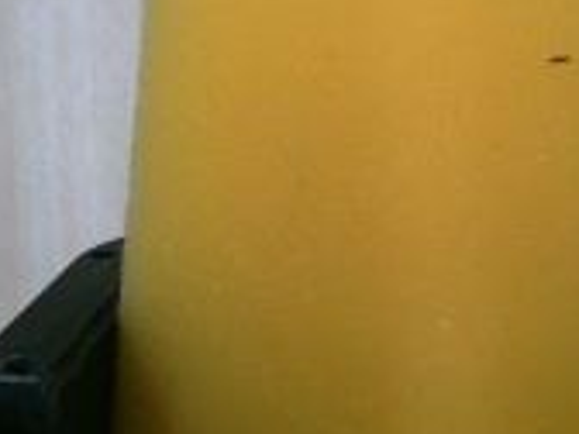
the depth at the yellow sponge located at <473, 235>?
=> about 6.1 cm
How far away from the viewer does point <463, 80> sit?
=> about 6.1 cm
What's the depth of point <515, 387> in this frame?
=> about 6.0 cm
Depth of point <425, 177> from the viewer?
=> about 6.1 cm
